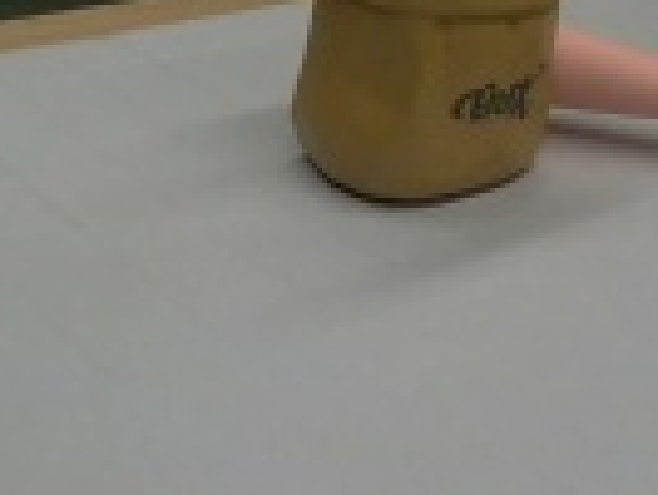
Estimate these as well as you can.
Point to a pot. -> (432, 56)
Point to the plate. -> I can't see the plate here.
